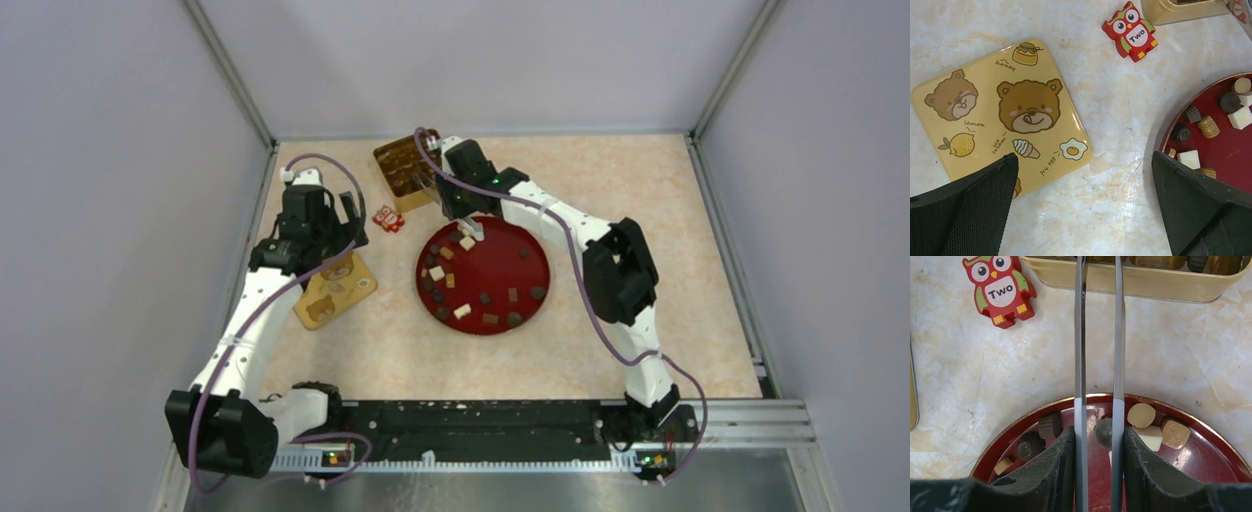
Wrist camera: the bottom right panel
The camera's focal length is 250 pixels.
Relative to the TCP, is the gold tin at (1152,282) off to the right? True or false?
True.
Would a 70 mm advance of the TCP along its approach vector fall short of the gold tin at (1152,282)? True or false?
True.
